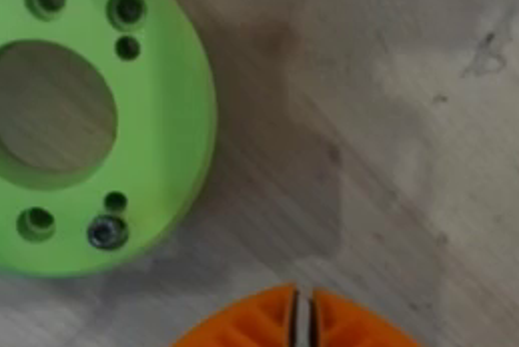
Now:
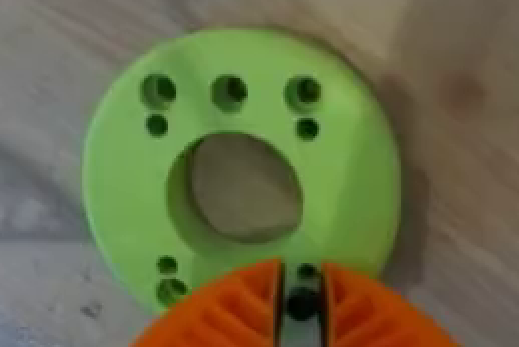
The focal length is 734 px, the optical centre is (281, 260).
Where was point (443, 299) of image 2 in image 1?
[244, 241]
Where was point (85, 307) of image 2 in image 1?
out of view
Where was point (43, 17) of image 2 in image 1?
out of view
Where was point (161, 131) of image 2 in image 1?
out of view
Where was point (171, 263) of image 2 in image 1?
out of view
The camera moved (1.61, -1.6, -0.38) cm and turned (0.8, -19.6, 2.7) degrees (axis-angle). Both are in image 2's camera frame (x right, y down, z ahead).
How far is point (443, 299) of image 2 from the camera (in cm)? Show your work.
Same point in image 1: (244, 241)
Lens distortion: small
Corrected for the turn = (244, 241) rotated by (-0.8, 19.6, -2.7) degrees = (501, 246)
Parallax in x = 501 - 443 = 58 px
Pixels from centre = 501 - 281 = 220 px
Depth = (focal length × move right - pixels from centre × move ahead) / parallax = (734 × 1.61 - 220 × (-0.38)) / 58 = (1181.74 - (-83.6)) / 58 = 1265.34 / 58 = 21.8 cm
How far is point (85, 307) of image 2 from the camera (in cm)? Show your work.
Same point in image 1: out of view, so can't triangulate
Estimated depth ≈ 24.3 cm
